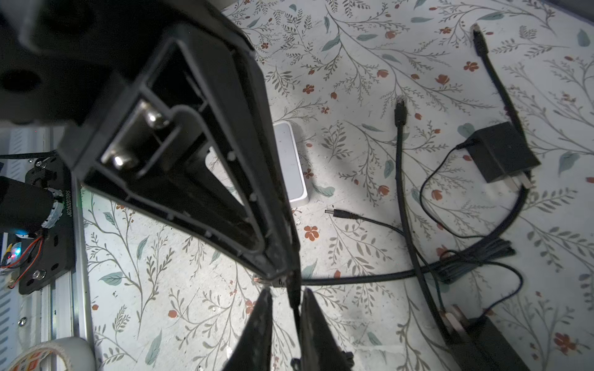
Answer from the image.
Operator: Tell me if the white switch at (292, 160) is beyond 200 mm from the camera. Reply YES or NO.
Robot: YES
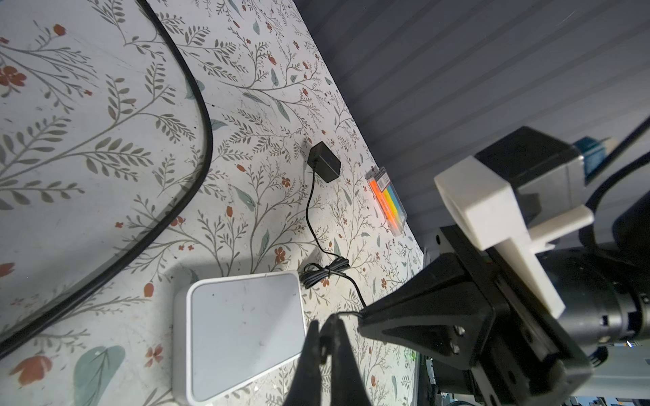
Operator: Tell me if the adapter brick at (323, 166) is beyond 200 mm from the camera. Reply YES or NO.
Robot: YES
